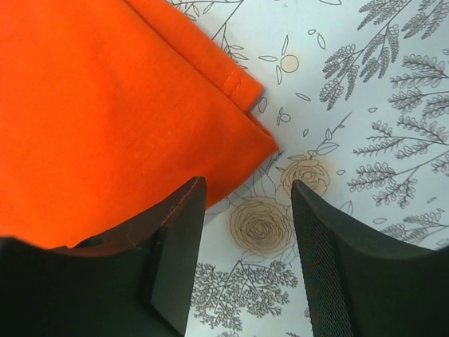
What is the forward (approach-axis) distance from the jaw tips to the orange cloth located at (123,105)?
Approximately 1.4 in.
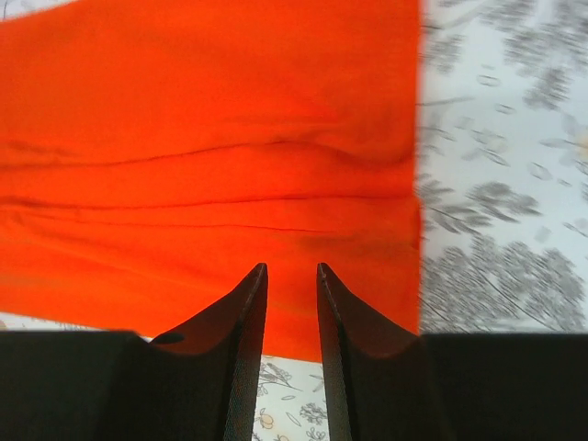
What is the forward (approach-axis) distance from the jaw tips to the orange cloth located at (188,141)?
Approximately 3.8 in.
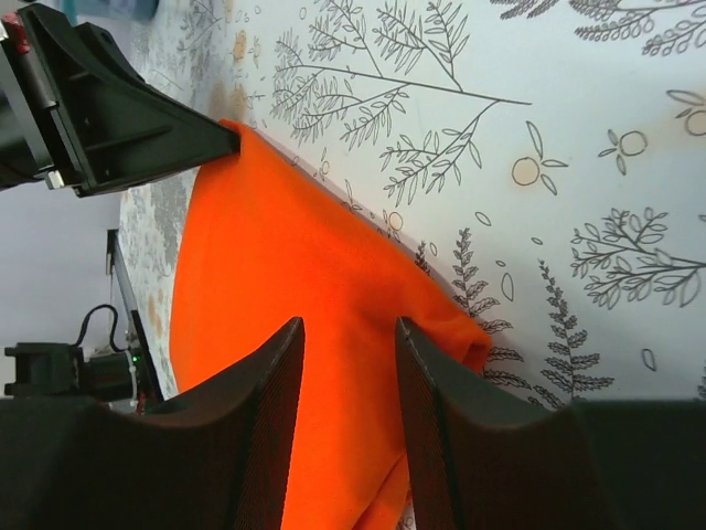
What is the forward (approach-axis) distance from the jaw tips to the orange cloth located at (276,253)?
Approximately 2.4 in.
